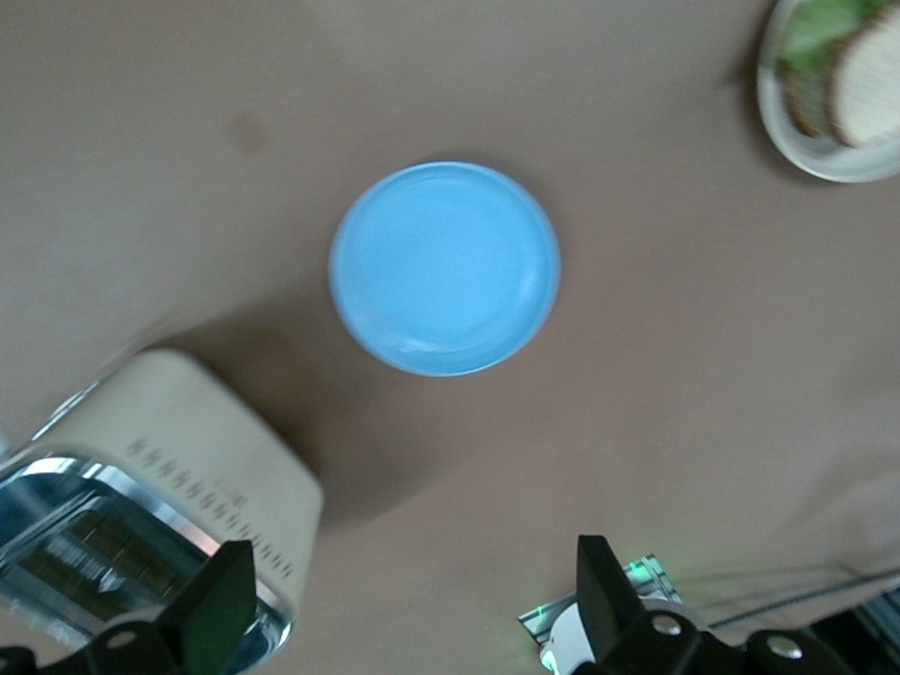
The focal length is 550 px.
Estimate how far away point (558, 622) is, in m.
0.69
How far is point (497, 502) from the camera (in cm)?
62.7
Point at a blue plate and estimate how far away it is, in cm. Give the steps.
Location: (445, 270)
Endpoints: (337, 304), (552, 233)
Size in the image = sqrt((552 - 337)^2 + (304 - 233)^2) = 226 px
Real size: about 20.1 cm
Distance = focal length * real size / size in the image = 550 * 20.1 / 226 = 48.9 cm
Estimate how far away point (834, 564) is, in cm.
71.2
